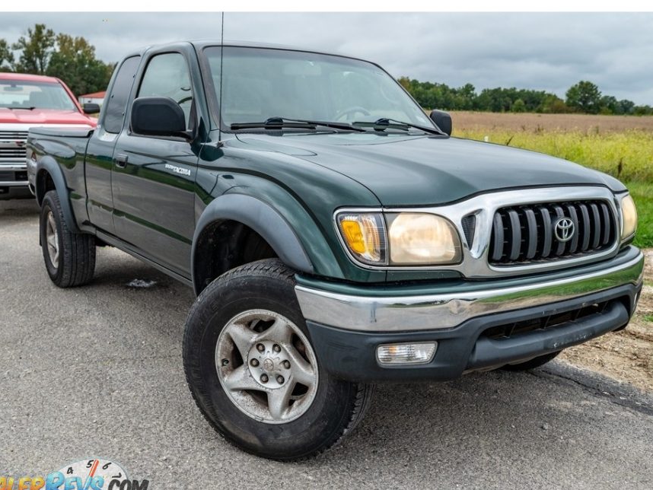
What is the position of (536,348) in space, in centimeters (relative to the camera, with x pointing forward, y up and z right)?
(268, -41, 83)

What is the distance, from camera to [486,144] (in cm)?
374

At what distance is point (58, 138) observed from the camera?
5437 millimetres

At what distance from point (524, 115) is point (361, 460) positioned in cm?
4912

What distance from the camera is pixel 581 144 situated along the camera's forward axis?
50.0ft

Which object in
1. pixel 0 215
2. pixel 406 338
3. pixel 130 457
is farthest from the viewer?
pixel 0 215

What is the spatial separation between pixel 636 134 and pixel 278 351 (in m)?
18.0

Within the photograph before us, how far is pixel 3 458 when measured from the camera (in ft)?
9.35

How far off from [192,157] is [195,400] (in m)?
1.26

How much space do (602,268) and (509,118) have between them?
1610 inches

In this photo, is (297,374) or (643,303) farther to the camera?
(643,303)

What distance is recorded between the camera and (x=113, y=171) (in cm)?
440

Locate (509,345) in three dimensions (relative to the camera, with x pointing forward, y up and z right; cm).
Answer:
(261, -39, 71)

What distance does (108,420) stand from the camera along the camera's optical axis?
3.24 meters

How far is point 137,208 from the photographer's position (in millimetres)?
4115

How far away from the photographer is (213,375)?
298 cm

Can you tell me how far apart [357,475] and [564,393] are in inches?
58.9

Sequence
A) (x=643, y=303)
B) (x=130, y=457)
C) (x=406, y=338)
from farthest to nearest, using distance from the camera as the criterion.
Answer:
(x=643, y=303) > (x=130, y=457) > (x=406, y=338)

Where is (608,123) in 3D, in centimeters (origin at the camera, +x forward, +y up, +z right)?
(2902, 517, 1202)

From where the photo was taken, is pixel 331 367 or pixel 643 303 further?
pixel 643 303

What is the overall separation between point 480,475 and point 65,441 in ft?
6.05

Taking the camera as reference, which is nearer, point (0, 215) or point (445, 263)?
point (445, 263)

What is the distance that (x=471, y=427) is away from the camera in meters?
3.28
